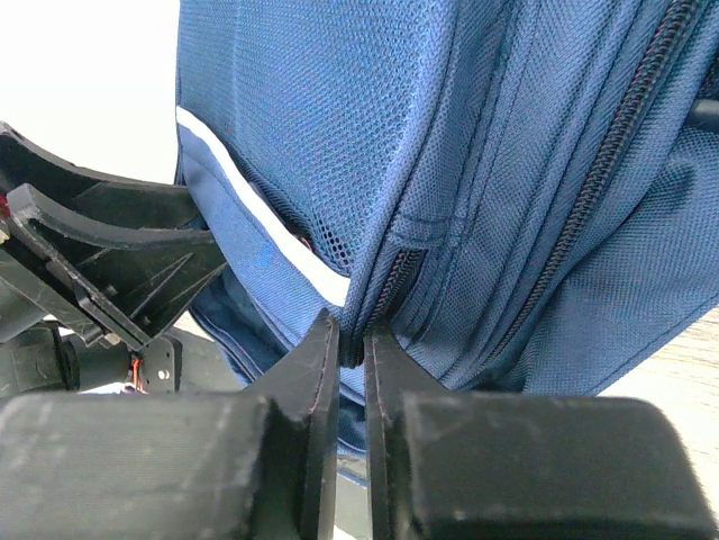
In terms of distance to the camera, which is greater: the spot at pixel <473, 483> or the spot at pixel <492, 178>? -> the spot at pixel <492, 178>
please estimate depth for the spot at pixel <75, 307>
Measure in centimeters. -> 22 centimeters
How far does the spot at pixel <551, 336> lie from the point of view of this shot? Measure in centimeters. -> 16 centimeters
